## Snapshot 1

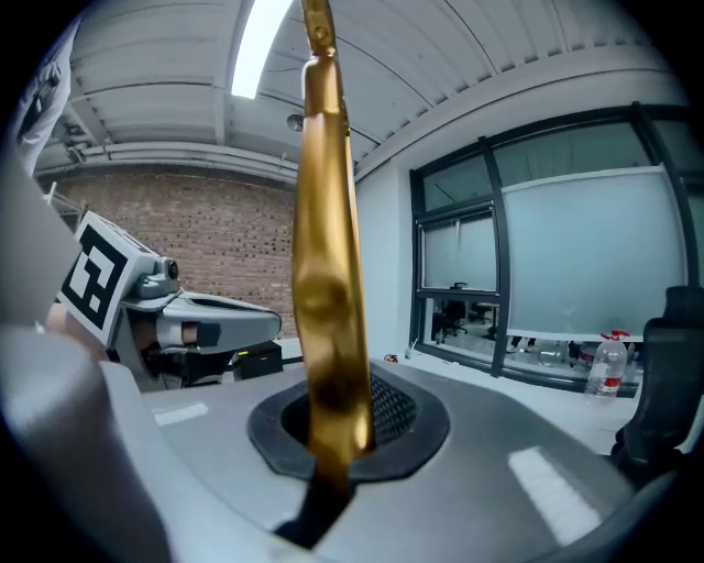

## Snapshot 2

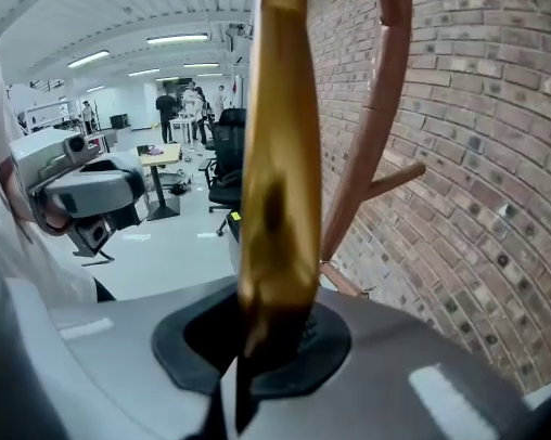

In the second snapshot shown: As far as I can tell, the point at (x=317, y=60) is 3 feet from the camera.
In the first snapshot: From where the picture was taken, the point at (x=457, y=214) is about 4 feet away.
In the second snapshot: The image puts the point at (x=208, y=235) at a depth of 5 feet.
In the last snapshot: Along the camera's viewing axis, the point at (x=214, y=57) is 10 feet out.
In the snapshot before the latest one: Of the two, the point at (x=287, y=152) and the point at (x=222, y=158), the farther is the point at (x=287, y=152).
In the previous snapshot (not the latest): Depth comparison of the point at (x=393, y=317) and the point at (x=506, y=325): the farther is the point at (x=393, y=317).
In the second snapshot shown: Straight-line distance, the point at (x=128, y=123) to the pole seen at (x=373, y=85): 21 feet.
